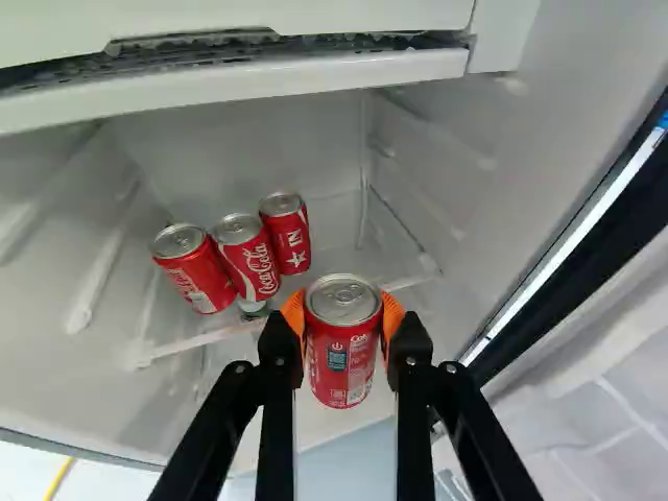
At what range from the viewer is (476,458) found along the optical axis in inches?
3.59

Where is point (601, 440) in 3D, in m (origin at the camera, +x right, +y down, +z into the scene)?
(0.172, 0.120, 0.160)

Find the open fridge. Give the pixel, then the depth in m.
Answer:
(251, 146), 0.409 m

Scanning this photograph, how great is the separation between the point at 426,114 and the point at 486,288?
21.8 centimetres

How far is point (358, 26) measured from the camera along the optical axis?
0.140 metres

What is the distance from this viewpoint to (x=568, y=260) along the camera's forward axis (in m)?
0.196

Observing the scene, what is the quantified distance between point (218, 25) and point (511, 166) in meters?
0.228

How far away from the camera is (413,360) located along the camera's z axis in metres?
0.123

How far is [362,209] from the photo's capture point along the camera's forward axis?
552 mm

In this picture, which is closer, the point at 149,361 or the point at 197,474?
the point at 197,474

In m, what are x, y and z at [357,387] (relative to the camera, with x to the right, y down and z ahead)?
(0.007, 0.081, 0.160)

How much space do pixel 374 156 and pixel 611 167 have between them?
358 millimetres

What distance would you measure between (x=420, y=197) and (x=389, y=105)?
0.147 m

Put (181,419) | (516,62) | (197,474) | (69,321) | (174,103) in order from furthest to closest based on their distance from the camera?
(181,419) → (69,321) → (516,62) → (174,103) → (197,474)

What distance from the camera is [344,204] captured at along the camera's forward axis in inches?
21.22

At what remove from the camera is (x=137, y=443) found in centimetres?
25.7

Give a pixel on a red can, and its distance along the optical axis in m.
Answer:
(340, 365), 0.146 m

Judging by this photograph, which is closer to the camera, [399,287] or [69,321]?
[69,321]

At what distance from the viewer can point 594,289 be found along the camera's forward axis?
18.4cm
